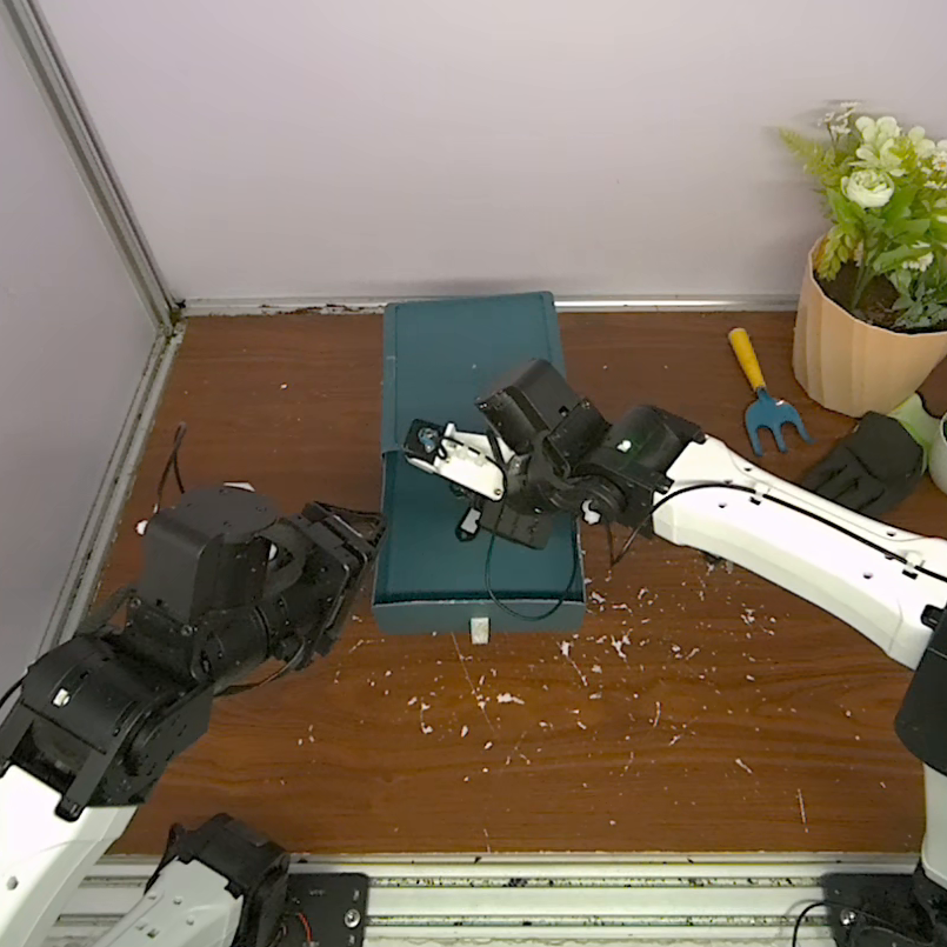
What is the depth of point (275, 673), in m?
0.558
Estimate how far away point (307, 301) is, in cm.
128.4
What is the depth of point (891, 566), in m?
0.493
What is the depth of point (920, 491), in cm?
103.6
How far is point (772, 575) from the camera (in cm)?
54.1
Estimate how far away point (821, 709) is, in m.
0.873
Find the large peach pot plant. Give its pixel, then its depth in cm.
(889, 282), 103.1 cm
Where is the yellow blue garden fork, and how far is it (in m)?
(764, 412), 1.106 m
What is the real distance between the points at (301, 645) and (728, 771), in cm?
48.7
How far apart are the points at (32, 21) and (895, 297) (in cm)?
102.3
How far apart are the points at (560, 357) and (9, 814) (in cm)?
59.5
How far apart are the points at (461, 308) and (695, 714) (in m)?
0.486
